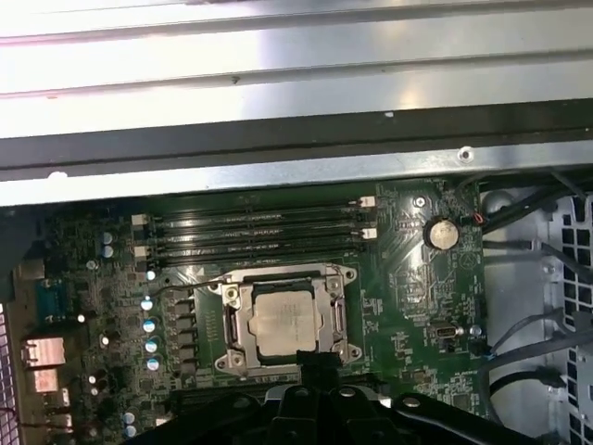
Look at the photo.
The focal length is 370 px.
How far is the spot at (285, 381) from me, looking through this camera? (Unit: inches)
10.0 in from the camera.

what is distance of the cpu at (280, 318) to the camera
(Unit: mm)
Roughly 250 mm.

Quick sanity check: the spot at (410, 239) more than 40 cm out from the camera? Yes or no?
No

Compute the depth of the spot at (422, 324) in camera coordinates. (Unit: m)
Approximately 0.262 m.

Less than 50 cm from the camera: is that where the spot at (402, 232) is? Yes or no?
Yes

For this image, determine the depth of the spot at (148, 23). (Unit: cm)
It's about 27.1 cm away.

